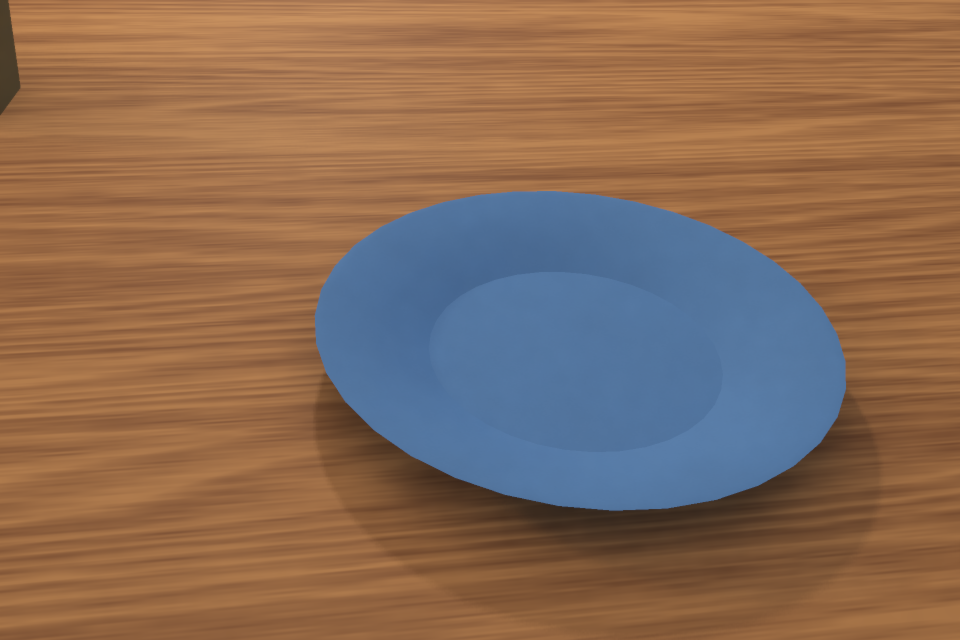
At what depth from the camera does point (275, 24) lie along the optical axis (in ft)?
2.209

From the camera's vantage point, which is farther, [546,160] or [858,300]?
[546,160]

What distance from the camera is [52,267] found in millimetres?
482

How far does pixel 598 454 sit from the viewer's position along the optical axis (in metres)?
0.413

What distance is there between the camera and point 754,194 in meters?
0.567

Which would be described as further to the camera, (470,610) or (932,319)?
(932,319)

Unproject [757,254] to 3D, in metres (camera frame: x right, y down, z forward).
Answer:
(0.105, -0.025, 0.495)

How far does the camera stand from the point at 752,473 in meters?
0.395

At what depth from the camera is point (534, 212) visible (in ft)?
1.683

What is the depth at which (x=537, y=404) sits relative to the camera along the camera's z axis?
43.3 cm

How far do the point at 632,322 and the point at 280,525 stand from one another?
157 millimetres

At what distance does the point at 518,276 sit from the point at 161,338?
0.436 feet

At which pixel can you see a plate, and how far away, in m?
(580, 350), 0.459 m

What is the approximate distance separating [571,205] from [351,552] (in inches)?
7.61

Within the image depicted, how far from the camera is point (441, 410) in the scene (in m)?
0.419

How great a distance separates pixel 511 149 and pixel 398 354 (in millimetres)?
172

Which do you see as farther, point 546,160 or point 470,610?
point 546,160

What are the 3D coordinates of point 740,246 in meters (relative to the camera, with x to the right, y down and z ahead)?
(0.099, -0.028, 0.499)
